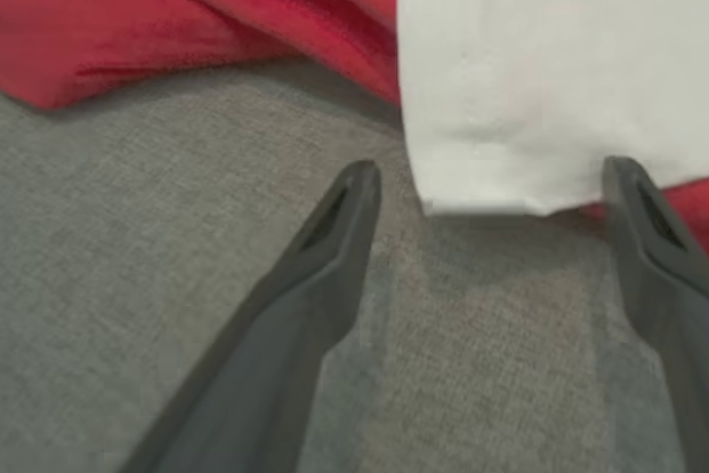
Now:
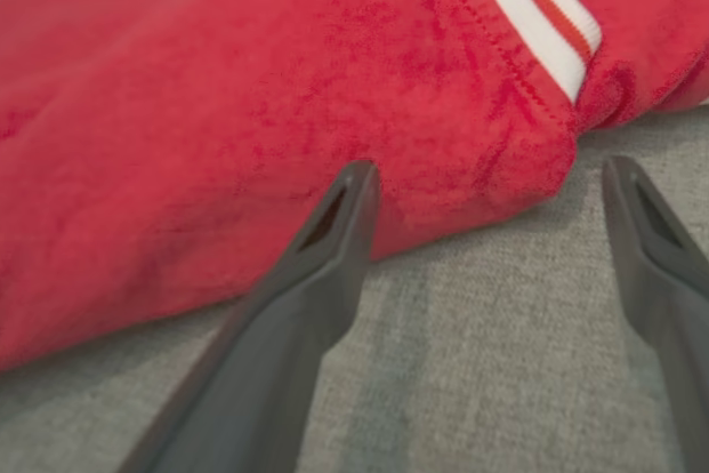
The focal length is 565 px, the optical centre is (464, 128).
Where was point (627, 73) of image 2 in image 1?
moved
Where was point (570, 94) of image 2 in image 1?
moved
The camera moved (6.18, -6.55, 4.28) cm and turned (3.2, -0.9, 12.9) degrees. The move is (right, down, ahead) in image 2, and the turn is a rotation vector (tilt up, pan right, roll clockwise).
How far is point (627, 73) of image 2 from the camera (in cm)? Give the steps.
Same point in image 1: it moved, so can't triangulate
Depth by eye ≈ 11.9 cm
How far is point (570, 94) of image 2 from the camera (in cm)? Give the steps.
Same point in image 1: it moved, so can't triangulate
Depth by eye ≈ 11.4 cm
